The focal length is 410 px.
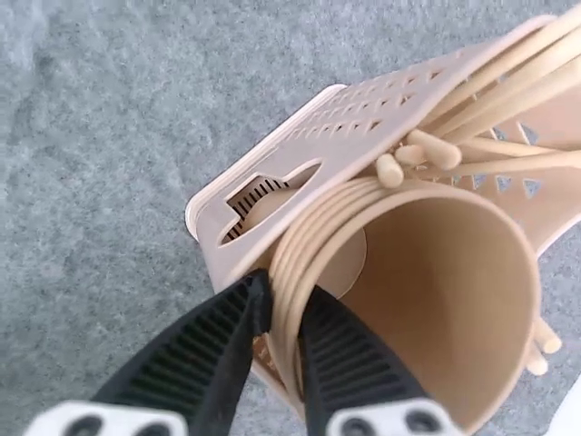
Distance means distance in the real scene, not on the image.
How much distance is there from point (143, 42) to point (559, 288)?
32.9cm

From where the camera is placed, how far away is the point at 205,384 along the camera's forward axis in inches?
3.46

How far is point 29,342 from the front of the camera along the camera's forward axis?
229mm

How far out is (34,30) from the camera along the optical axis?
0.614 ft

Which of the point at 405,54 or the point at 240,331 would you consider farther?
the point at 405,54

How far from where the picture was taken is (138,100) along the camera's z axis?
0.677ft

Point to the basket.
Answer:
(300, 146)

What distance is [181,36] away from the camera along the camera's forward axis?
203mm

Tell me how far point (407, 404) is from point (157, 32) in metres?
0.19

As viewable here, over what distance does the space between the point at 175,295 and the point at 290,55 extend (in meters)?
0.15

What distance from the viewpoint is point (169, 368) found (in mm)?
90

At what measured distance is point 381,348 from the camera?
0.318 feet

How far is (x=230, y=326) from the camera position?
4.11 inches

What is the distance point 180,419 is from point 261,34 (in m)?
0.19

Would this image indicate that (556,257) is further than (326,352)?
Yes

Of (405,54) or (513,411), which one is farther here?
(513,411)

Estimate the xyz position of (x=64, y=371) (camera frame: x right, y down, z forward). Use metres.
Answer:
(-0.127, 0.091, 0.238)

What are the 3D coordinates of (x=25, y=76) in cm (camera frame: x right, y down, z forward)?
(-12.0, -6.3, 19.2)
